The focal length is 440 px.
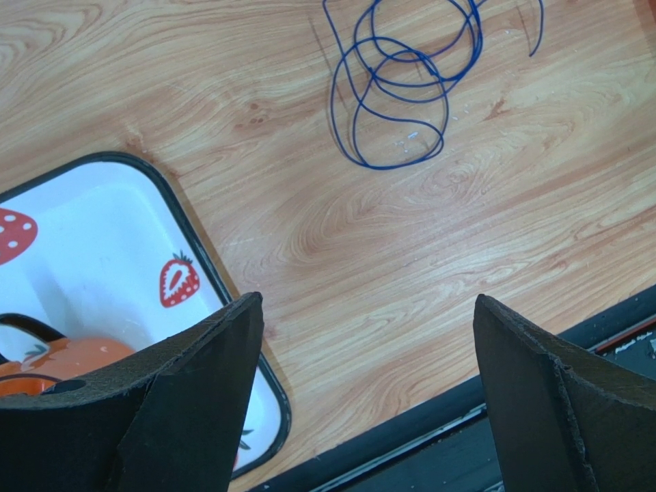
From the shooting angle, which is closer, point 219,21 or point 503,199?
point 219,21

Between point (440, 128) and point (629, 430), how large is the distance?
32.6 centimetres

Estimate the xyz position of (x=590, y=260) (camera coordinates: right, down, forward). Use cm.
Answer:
(23.4, 1.3, 37.3)

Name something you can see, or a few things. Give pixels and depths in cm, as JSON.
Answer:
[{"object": "strawberry tray", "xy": [102, 225], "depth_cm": 34.5}]

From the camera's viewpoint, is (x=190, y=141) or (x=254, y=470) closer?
(x=190, y=141)

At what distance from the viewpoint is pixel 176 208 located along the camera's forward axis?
0.336 metres

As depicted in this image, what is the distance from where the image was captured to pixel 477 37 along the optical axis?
348 millimetres

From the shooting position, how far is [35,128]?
13.39 inches

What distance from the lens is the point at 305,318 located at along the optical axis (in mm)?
365

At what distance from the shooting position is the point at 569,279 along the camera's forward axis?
374 millimetres

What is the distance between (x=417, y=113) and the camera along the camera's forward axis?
0.353m

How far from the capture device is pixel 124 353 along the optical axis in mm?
341

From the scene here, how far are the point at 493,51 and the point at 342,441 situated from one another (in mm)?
350

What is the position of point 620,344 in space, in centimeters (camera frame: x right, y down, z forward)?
(27.1, 9.1, 38.3)

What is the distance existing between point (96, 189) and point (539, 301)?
1.205 feet

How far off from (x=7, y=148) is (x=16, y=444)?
361 mm

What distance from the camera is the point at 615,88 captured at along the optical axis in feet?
1.177
